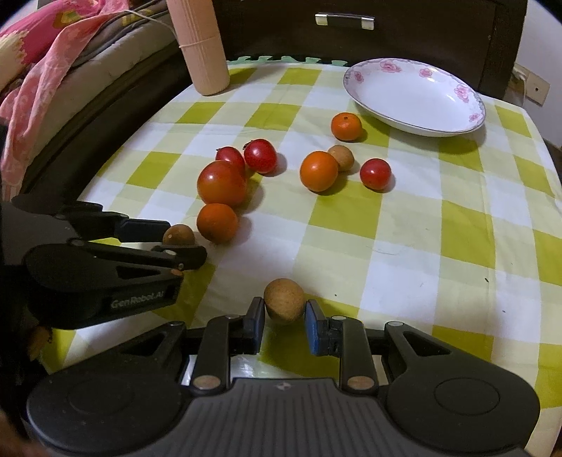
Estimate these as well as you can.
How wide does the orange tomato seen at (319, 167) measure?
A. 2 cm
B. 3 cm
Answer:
B
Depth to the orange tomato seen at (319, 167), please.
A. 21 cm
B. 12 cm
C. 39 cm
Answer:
A
